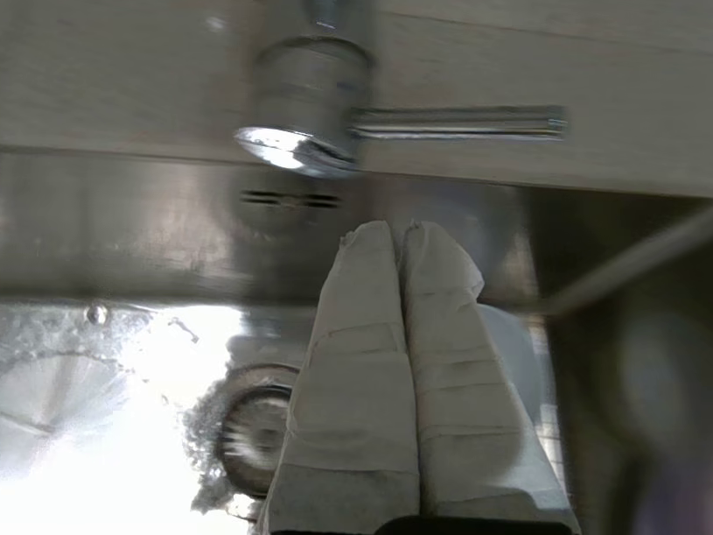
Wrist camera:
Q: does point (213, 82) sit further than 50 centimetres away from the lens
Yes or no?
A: No
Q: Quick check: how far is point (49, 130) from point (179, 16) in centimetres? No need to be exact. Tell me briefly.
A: Roughly 9 centimetres in a straight line.
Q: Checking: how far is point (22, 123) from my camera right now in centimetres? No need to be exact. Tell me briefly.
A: Roughly 25 centimetres from the viewpoint.
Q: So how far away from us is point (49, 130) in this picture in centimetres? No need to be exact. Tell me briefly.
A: Close to 25 centimetres.
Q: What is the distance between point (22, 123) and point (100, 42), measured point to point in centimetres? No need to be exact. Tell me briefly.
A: About 5 centimetres apart.
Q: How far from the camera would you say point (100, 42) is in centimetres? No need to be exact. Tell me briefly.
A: 26 centimetres.
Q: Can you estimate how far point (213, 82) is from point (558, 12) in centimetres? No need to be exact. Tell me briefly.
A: Estimated: 19 centimetres.
